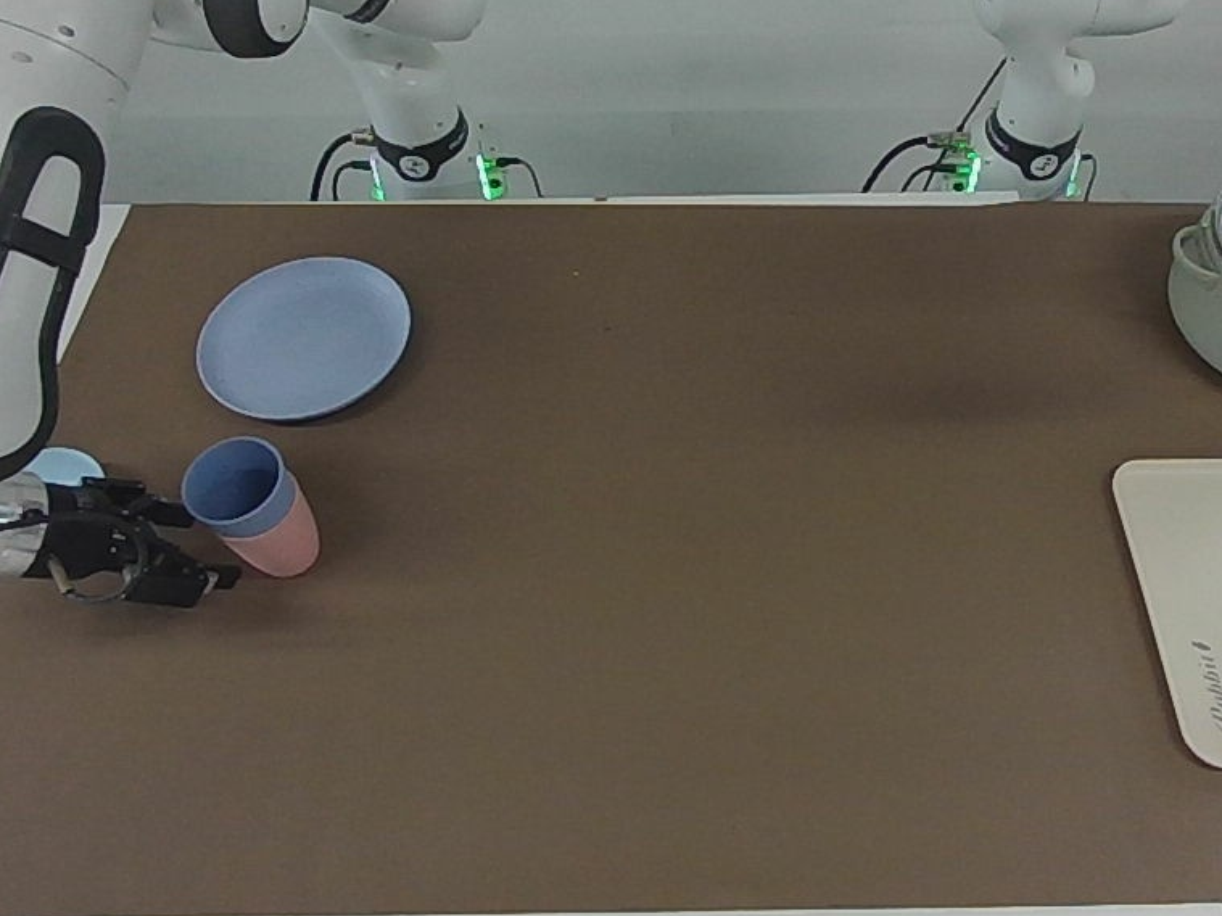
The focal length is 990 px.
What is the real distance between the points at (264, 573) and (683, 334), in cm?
49.3
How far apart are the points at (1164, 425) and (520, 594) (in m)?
0.69
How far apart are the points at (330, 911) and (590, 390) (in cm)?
53.4
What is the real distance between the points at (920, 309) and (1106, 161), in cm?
111.7
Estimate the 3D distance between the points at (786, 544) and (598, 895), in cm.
35.2
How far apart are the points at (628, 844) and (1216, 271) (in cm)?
80.5
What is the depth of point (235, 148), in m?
1.91
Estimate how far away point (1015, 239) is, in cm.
121.8
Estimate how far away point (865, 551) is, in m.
0.97
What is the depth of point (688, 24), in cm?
174.8
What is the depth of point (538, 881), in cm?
79.4
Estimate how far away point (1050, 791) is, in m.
0.84
